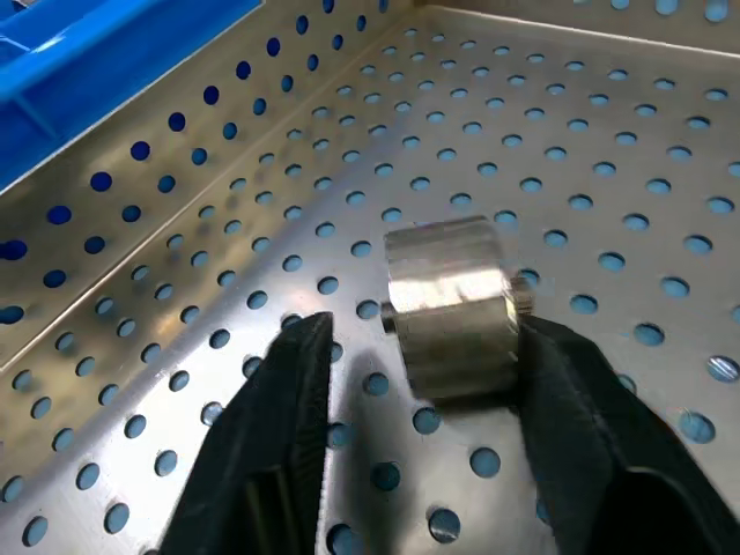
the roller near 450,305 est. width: 2.8 centimeters.
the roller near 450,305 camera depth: 8.9 centimeters.
